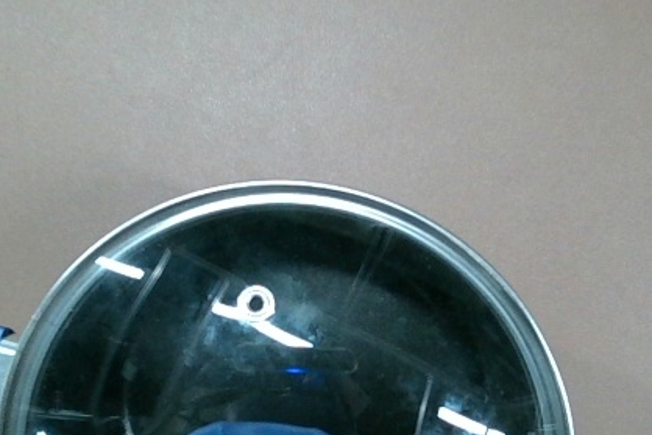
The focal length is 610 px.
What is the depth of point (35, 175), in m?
0.259
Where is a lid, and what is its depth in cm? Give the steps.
Position in the image: (279, 303)
Edge pixels: (16, 364), (568, 411)
Span in the image = sqrt((568 - 16)^2 + (411 - 364)^2) = 554 px
True span ≈ 15.8 cm
Distance = focal length * true span / span in the image = 610 * 15.8 / 554 = 17.4 cm
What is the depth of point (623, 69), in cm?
24.7
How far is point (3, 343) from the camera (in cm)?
17.9
